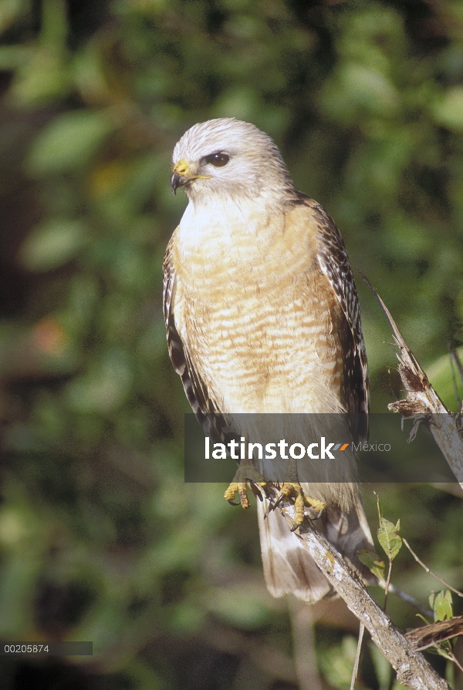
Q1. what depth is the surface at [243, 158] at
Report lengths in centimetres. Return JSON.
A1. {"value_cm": 80.2}

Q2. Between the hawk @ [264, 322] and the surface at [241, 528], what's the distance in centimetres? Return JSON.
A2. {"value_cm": 39.1}

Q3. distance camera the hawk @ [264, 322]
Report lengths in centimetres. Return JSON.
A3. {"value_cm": 79.4}

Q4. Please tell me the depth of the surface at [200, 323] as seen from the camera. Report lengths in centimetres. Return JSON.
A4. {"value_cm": 81.9}

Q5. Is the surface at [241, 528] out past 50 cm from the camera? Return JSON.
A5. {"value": true}

